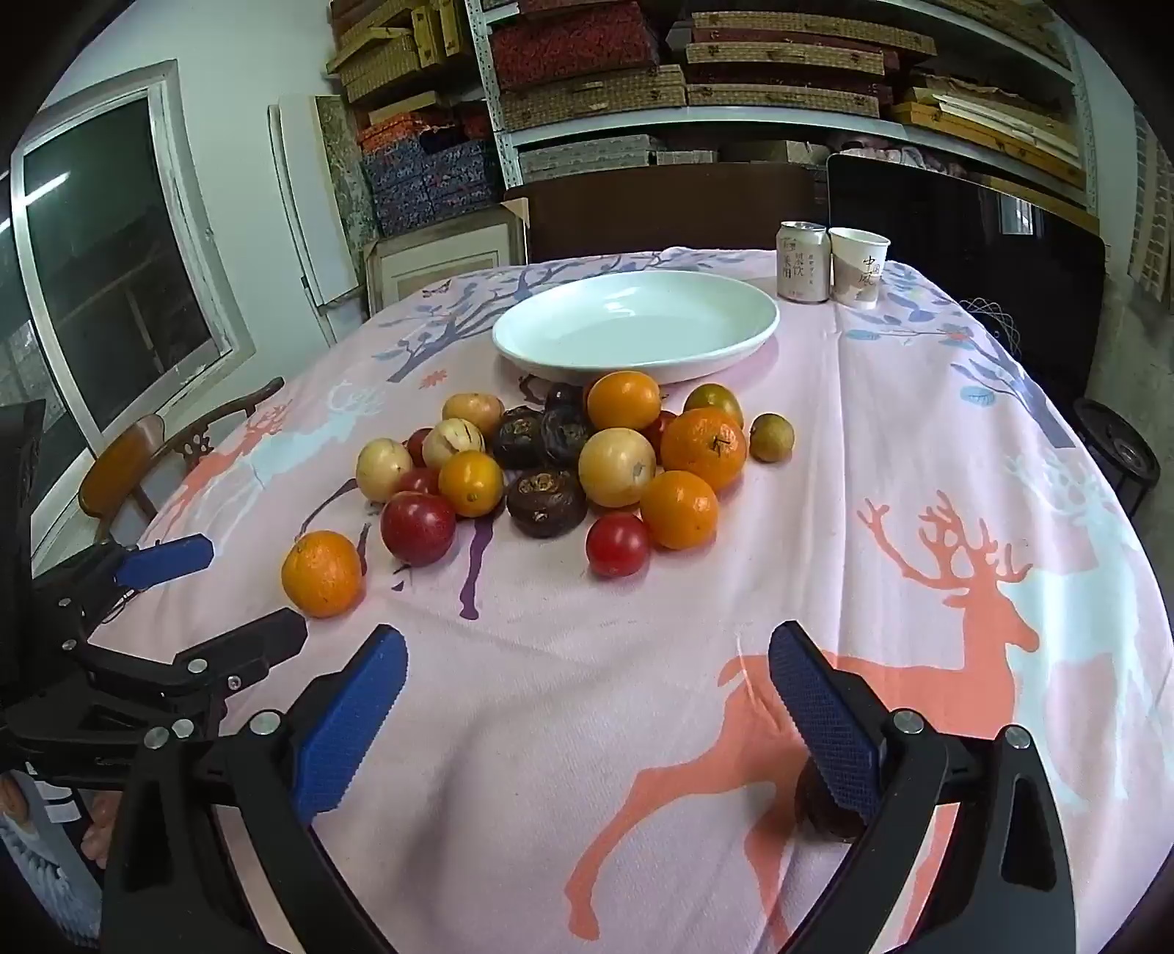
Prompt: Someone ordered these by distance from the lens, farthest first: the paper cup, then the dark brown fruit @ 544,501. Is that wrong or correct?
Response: Correct.

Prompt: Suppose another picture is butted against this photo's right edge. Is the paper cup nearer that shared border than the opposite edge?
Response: Yes.

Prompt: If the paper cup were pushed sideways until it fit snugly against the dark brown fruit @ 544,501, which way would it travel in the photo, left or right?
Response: Left.

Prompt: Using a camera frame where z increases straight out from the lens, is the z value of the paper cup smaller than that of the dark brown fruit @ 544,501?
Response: No.

